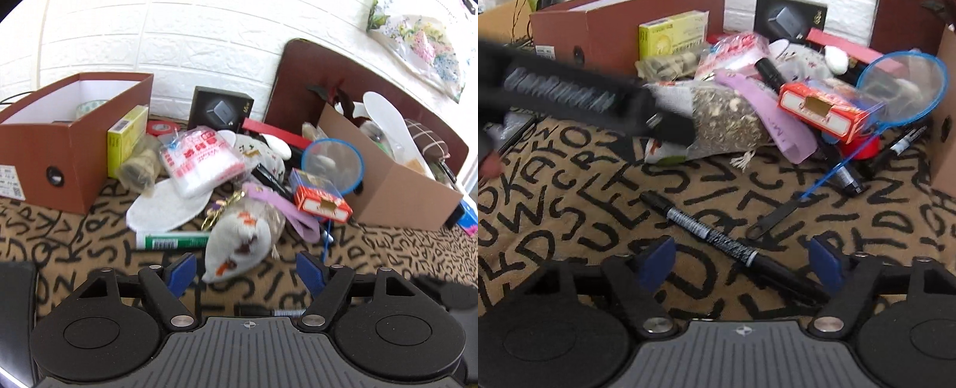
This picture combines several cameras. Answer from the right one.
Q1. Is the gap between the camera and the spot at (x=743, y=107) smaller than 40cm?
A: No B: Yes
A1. B

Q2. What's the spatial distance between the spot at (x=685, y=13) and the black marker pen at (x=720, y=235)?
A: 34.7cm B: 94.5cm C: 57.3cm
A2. A

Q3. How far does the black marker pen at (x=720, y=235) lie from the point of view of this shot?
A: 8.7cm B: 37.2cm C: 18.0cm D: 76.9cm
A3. C

